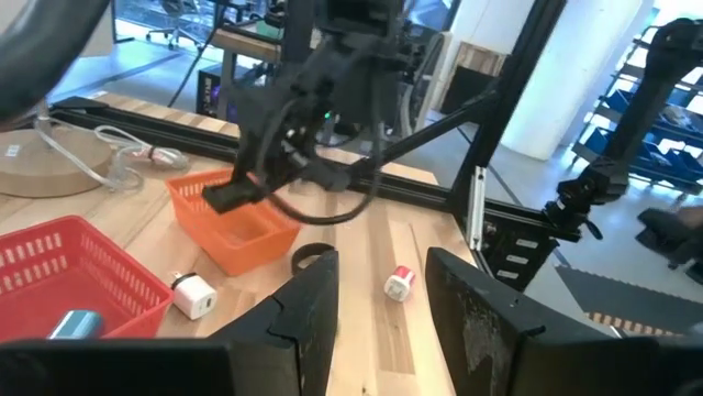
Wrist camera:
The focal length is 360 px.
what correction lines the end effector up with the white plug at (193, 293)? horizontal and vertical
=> left 6 in; down 6 in
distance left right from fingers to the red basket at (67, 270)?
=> left 12 in
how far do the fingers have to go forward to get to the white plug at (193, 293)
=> 8 in
